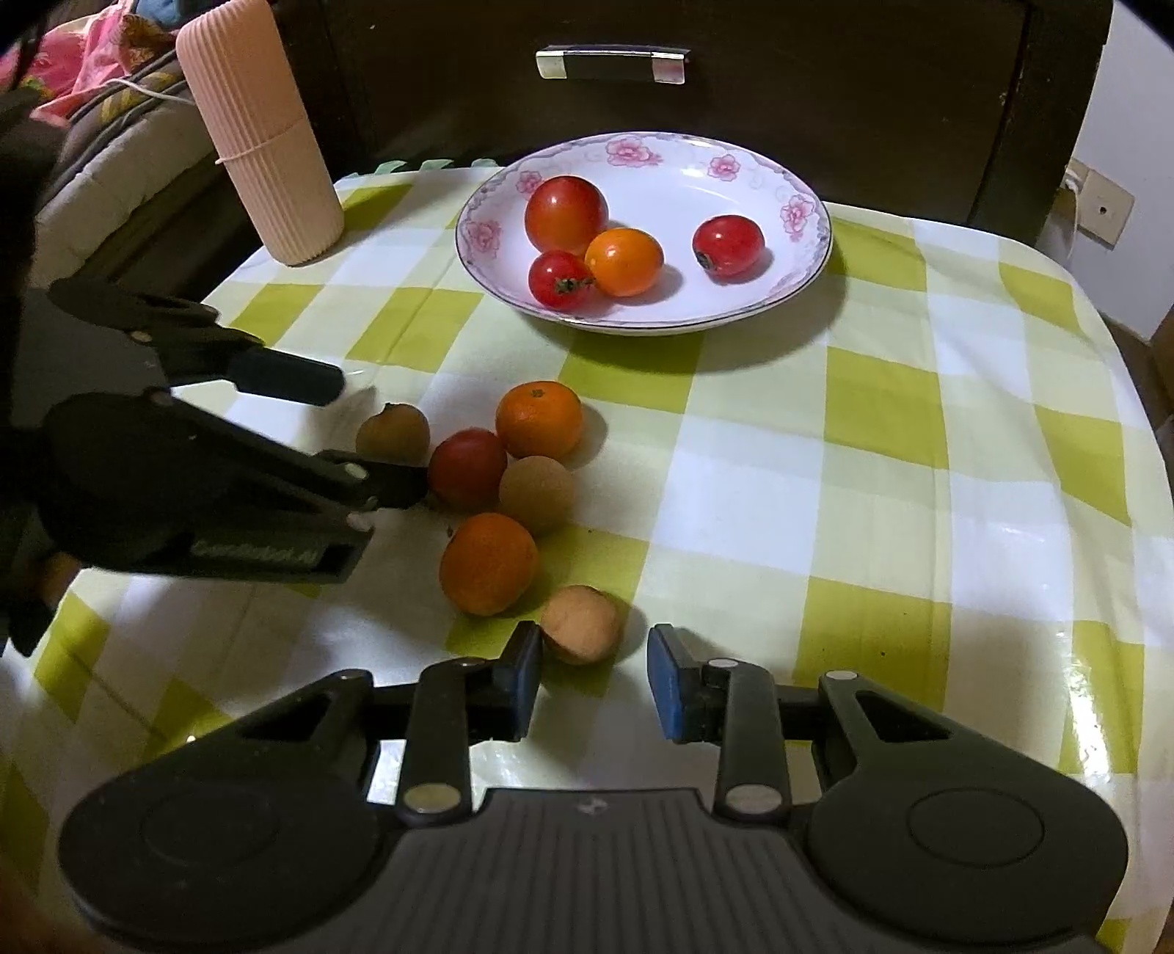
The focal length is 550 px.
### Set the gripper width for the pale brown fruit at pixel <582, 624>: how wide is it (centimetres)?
3 cm

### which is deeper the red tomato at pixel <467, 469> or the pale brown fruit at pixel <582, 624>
The red tomato

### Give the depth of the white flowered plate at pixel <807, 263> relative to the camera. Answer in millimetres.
216 mm

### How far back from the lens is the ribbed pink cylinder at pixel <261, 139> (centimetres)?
21 cm

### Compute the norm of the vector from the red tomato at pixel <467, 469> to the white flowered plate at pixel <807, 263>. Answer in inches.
7 in

